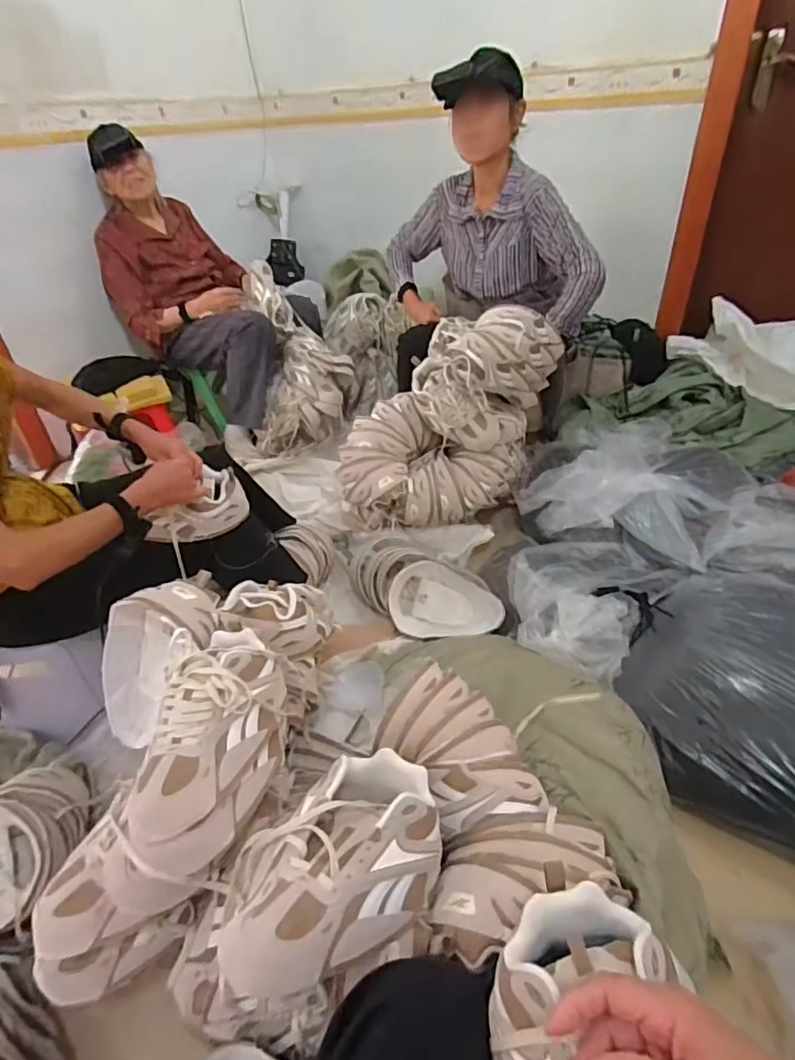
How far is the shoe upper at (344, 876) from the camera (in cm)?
53.9
